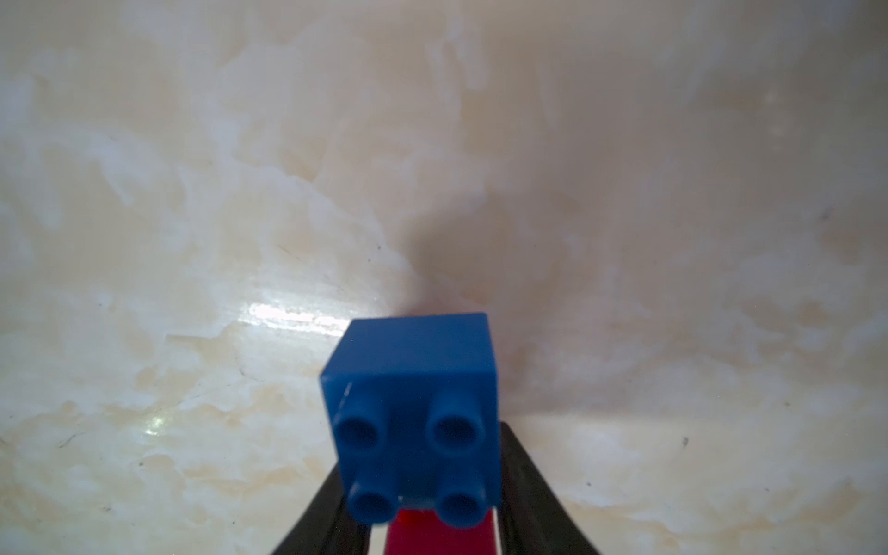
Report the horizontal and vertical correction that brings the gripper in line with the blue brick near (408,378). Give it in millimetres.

Before approaching the blue brick, the arm must first move 5 millimetres to the left and 46 millimetres up.

